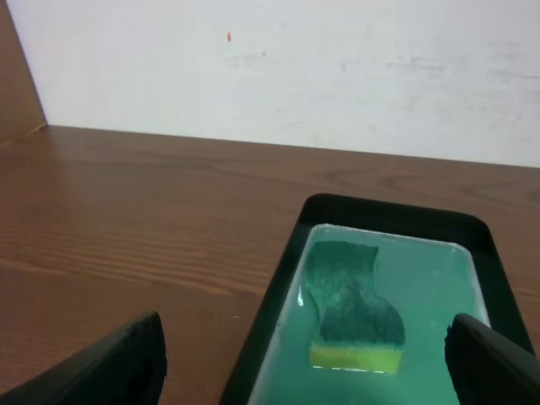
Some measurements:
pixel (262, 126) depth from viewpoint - 24 inches
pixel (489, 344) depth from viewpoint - 3 inches
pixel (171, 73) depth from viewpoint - 24 inches
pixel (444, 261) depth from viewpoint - 14 inches
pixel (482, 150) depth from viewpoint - 22 inches
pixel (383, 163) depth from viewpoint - 22 inches
